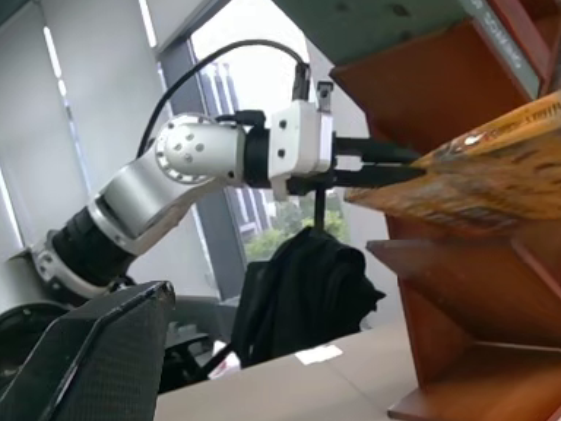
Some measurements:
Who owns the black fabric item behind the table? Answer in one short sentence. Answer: I can't tell from the photo who owns it.
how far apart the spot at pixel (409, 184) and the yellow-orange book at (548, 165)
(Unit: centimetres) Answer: Close to 10.5 cm.
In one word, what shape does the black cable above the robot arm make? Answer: Curved
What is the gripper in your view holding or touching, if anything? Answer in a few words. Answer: A yellow-orange book
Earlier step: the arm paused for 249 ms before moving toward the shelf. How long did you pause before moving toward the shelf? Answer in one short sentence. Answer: I paused for 249 ms before moving toward the shelf.
